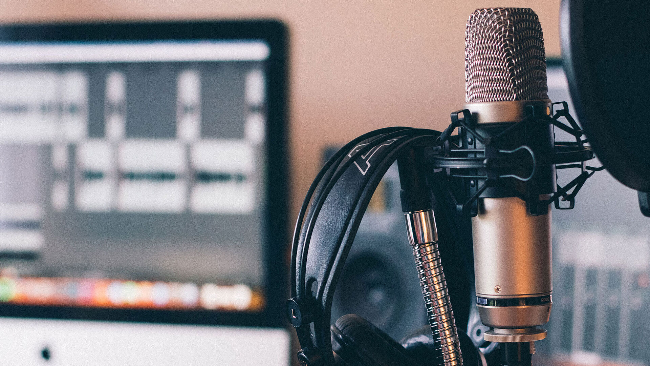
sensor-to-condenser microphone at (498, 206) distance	40.2 centimeters
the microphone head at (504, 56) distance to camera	42.3 centimeters
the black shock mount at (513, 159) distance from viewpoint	38.8 centimeters
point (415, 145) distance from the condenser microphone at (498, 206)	6.3 centimeters
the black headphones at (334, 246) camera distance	40.1 centimeters
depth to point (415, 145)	42.2 centimeters
